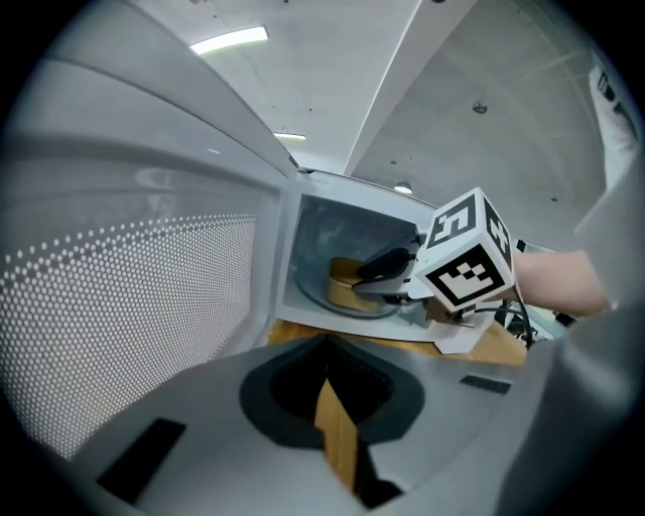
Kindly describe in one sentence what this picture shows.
A hand-operated gripper bearing a cube with black-and-white markers reaches toward a tan round container inside an open white microwave, as seen from a second gripper's camera.
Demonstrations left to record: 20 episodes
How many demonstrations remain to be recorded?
20 episodes
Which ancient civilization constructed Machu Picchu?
The Inca civilization
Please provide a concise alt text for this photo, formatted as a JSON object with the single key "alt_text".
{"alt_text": "Wide-angle view from a gripper camera beside an open white microwave, with a second gripper reaching inside."}
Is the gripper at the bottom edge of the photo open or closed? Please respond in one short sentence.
The gripper's dark fingers appear to be closed or nearly closed, with their tips together.
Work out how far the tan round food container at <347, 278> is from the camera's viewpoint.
Its depth is about 346 millimeters.
